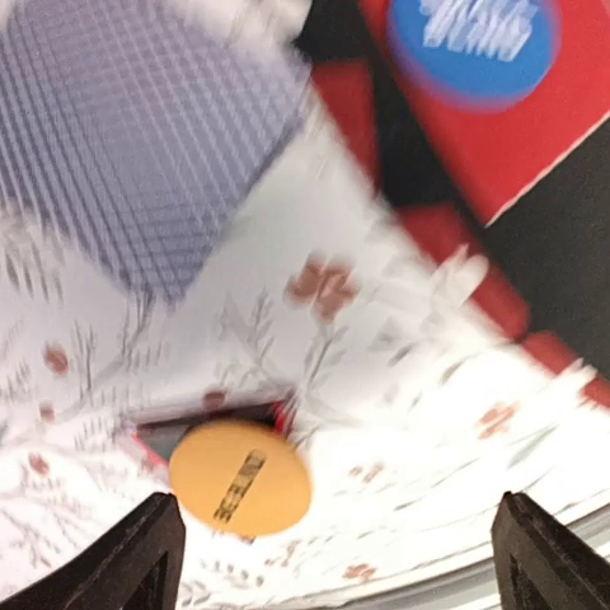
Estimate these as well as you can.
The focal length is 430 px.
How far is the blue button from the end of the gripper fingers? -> about 5.0 inches
